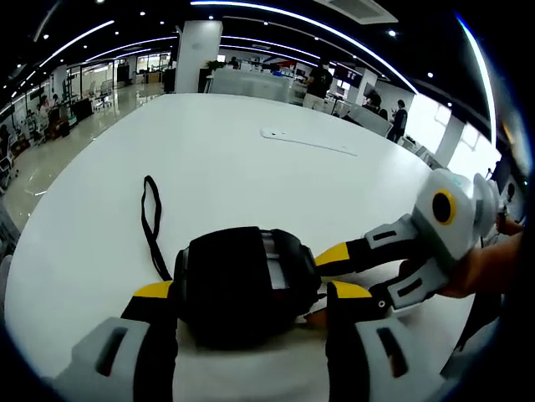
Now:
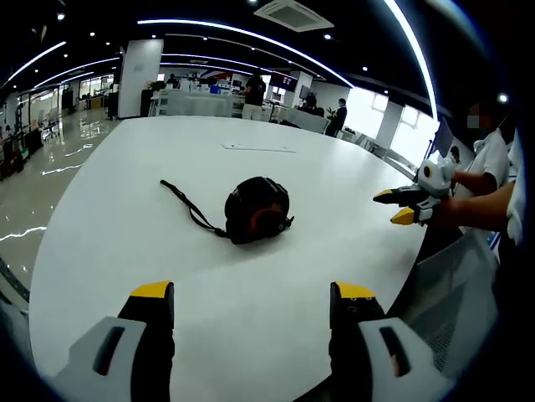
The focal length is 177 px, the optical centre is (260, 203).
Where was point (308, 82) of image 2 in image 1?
[372, 80]
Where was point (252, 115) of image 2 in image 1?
[313, 107]
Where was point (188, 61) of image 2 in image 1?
[250, 45]
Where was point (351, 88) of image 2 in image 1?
[415, 94]
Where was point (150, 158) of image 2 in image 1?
[157, 142]
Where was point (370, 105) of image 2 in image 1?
[433, 117]
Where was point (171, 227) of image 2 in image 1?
[124, 258]
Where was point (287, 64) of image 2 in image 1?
[351, 58]
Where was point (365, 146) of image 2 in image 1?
[424, 160]
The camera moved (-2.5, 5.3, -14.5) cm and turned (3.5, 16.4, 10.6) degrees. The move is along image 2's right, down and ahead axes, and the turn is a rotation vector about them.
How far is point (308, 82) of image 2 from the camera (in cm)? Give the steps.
Same point in image 1: (372, 80)
Lens distortion: too large to triangulate
Estimated depth ≈ 577.8 cm
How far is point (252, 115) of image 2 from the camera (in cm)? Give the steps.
Same point in image 1: (313, 107)
Lens distortion: too large to triangulate
Estimated depth ≈ 279.7 cm
